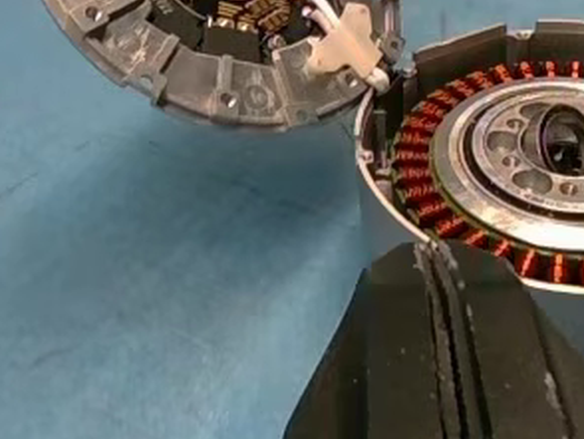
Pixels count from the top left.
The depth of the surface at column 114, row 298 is 18.7 cm.
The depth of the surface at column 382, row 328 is 7.9 cm.
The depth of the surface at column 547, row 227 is 15.2 cm.
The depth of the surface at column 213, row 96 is 16.4 cm.
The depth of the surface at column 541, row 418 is 6.7 cm.
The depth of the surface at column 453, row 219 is 15.7 cm.
